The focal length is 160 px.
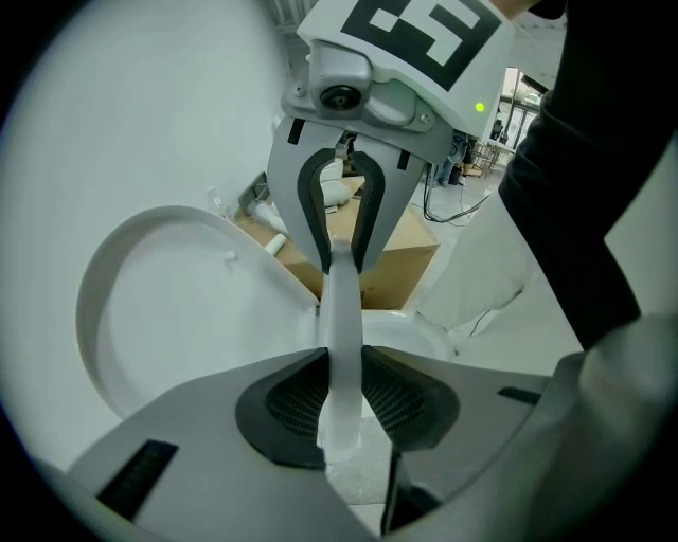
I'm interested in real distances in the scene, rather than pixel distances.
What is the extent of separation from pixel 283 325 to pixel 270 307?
7.4 cm

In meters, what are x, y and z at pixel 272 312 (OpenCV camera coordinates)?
(-0.170, 0.109, 0.379)

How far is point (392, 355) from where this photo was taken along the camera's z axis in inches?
3.51

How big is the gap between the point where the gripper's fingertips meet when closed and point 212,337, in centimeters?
23.7

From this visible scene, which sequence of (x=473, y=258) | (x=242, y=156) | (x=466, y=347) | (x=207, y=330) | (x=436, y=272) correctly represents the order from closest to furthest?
(x=207, y=330), (x=473, y=258), (x=466, y=347), (x=242, y=156), (x=436, y=272)

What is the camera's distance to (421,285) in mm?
1057

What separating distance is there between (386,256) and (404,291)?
25.3cm

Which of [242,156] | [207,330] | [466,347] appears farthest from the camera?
[242,156]

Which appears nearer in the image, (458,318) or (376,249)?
(376,249)

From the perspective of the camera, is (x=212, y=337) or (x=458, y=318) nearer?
(x=212, y=337)

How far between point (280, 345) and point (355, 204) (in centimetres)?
58.0

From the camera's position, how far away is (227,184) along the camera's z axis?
1.857 ft

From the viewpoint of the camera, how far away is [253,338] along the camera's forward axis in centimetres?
29.6

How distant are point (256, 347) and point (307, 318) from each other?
23.0 cm

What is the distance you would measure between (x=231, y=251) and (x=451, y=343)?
0.705m

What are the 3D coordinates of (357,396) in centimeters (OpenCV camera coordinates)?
(1.3, 9.4, 10.0)

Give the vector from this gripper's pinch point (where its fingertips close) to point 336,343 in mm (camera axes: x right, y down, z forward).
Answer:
(-11, 2, 4)

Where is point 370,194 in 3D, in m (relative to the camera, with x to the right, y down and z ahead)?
(0.022, -0.055, 0.108)

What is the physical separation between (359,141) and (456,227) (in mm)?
1801

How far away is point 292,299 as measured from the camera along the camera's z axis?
0.463 metres

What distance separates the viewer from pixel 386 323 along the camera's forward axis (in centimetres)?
56.0

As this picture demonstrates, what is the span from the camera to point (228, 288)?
0.258 m

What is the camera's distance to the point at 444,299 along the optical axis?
448mm

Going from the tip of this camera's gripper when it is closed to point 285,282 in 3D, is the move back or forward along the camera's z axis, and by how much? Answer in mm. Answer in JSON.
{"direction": "forward", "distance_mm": 297}

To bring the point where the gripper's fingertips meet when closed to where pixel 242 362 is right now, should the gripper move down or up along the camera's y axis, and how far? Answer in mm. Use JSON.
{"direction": "down", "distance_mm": 121}

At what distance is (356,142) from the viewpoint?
0.274 feet

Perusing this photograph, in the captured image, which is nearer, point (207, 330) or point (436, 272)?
point (207, 330)
